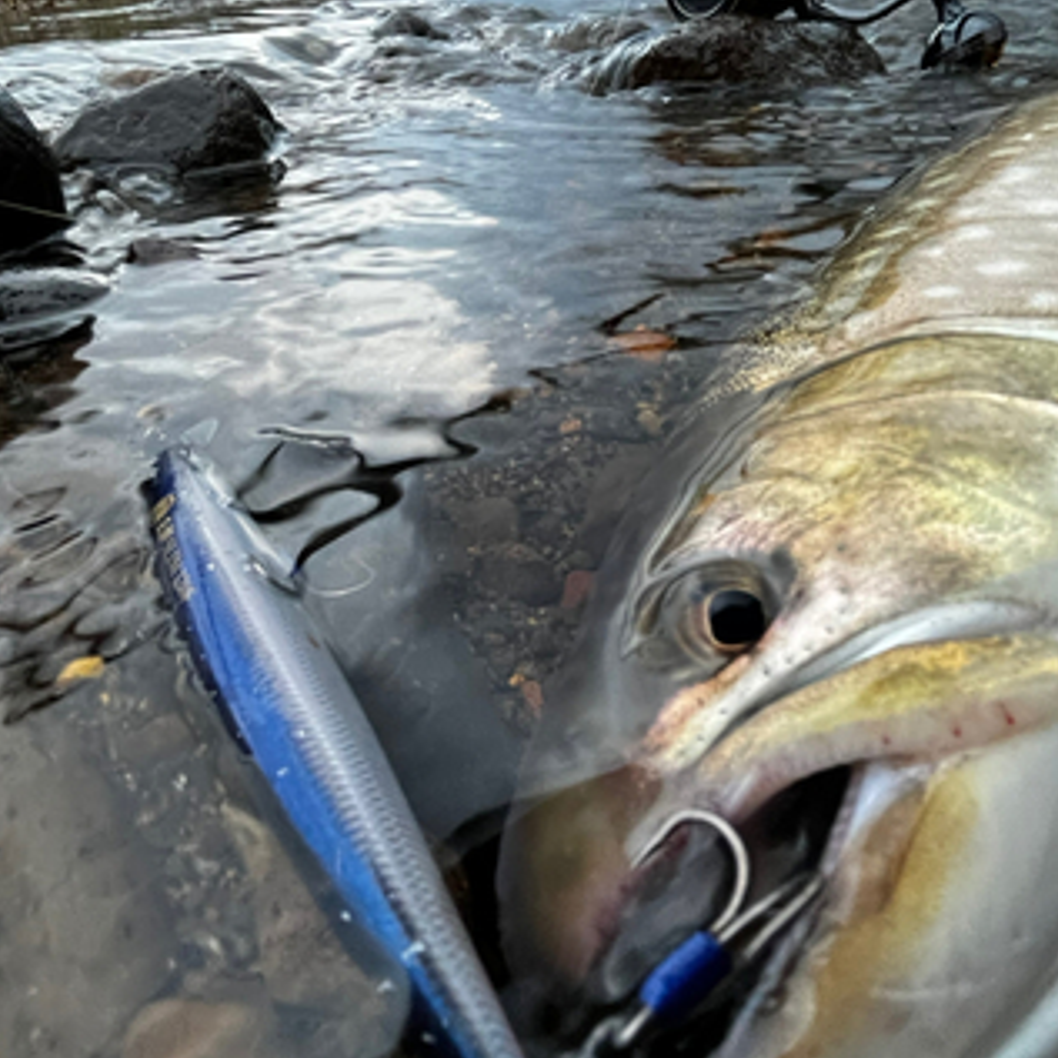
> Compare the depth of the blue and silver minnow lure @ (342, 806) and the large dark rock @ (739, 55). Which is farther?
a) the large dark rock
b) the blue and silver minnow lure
a)
